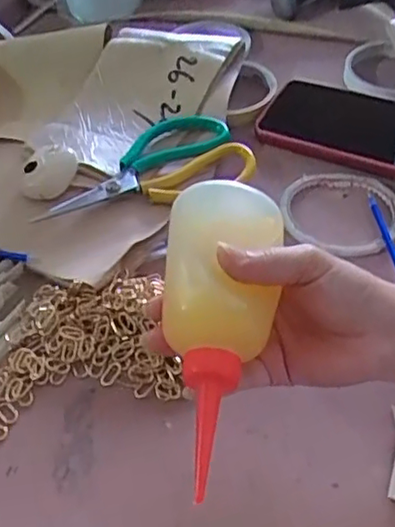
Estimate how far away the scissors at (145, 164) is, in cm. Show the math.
Edge pixels: (34, 219), (253, 153)
Actual size across the view ≈ 19.5 cm
Size in pixels = sqrt((253 - 34)^2 + (219 - 153)^2) = 229 px
Focal length ≈ 620 px
Depth = focal length * actual size / size in pixels = 620 * 19.5 / 229 = 52.8 cm
